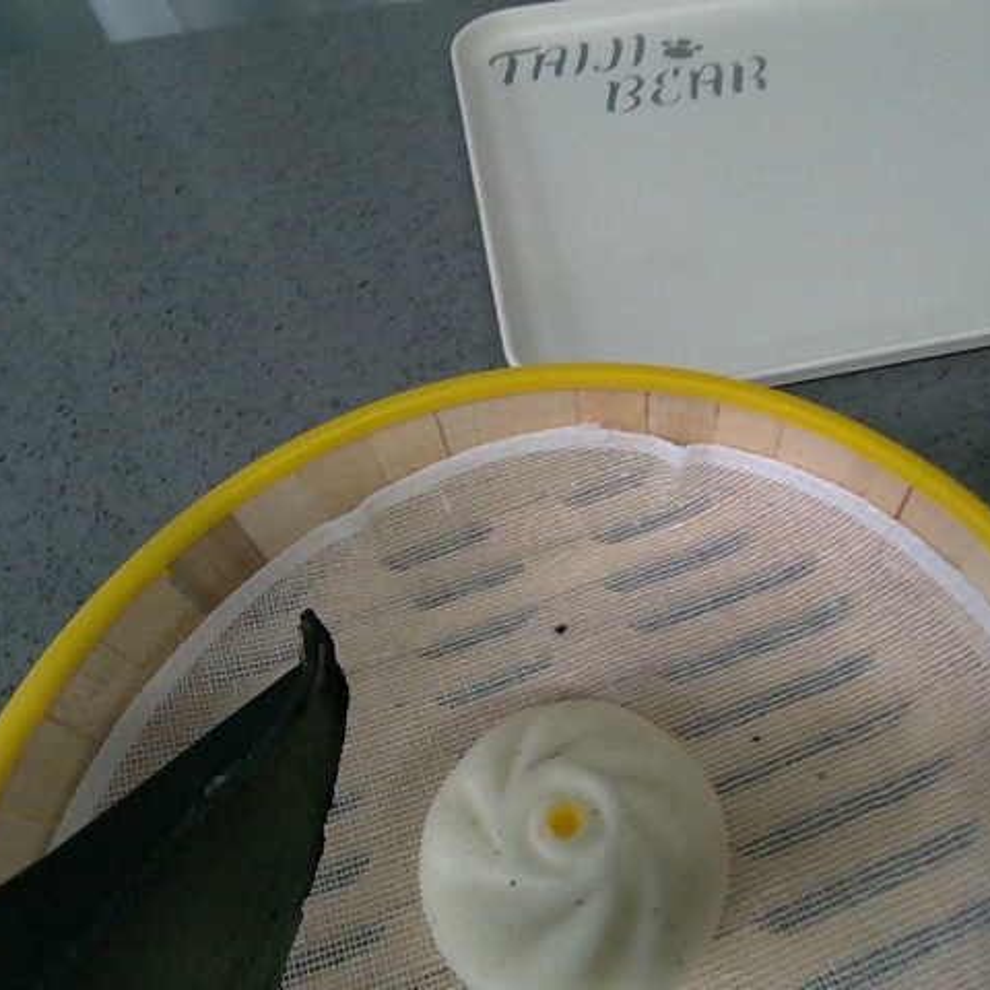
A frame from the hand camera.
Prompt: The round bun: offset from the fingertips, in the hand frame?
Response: 0.5 inches left, 2.0 inches down, 0.6 inches forward.

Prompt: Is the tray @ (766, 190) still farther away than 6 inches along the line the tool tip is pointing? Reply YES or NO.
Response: YES.

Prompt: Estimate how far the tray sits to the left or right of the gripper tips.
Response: 2.3 inches right.

